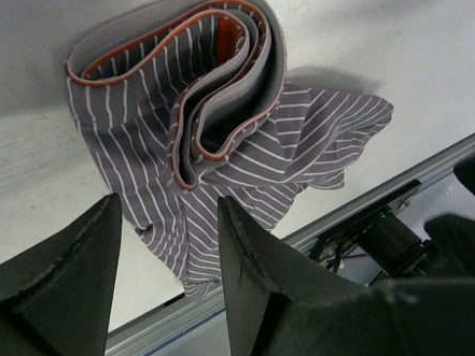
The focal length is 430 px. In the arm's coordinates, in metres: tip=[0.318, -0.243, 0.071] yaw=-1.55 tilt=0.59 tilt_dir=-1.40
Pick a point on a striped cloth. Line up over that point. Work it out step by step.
Striped cloth: pixel (191, 118)
Where the gripper would land: (114, 128)
Error right in the picture ≈ 0.018 m
Error up in the picture ≈ 0.018 m
Picture right, in the arm's axes = (cos(yaw), sin(yaw)) = (cos(-1.55), sin(-1.55)) = (0.021, -1.000)
Picture up, in the arm's axes = (-sin(yaw), cos(yaw)) = (1.000, 0.021)
Move = error right × picture right + error up × picture up = 0.018 × (0.021, -1.000) + 0.018 × (1.000, 0.021) = (0.018, -0.018) m
Goal = tip + move = (0.318, -0.243) + (0.018, -0.018) = (0.336, -0.261) m
Length of the move = √(0.018² + (-0.018)²) = 0.025 m
Lined up to begin with (within 0.02 m)? 0.025 ≥ 0.02, so no
